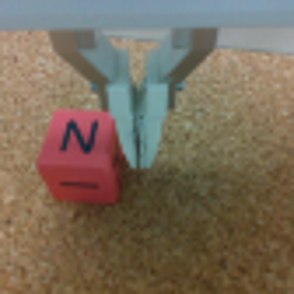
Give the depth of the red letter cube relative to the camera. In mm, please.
176 mm

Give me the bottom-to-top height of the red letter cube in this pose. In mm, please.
35 mm

